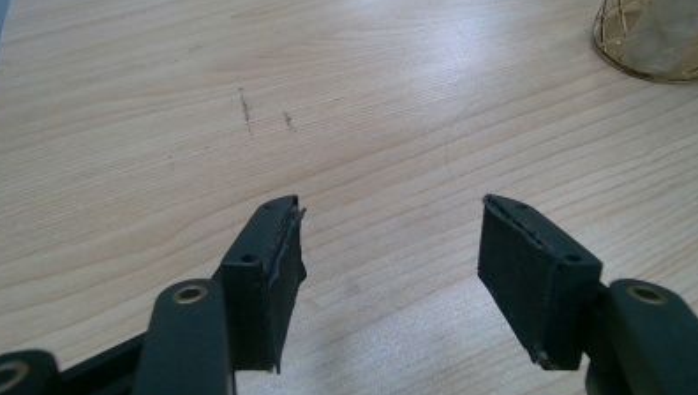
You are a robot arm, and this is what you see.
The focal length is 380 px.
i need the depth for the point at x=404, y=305 It's roughly 0.145 m from the lens.
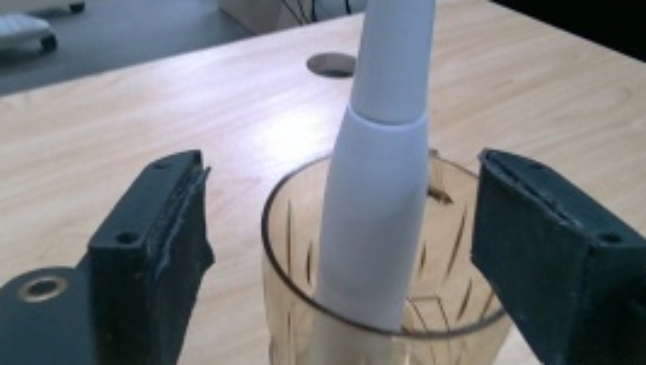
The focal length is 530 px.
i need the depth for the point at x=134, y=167 It's roughly 0.327 m from the lens.
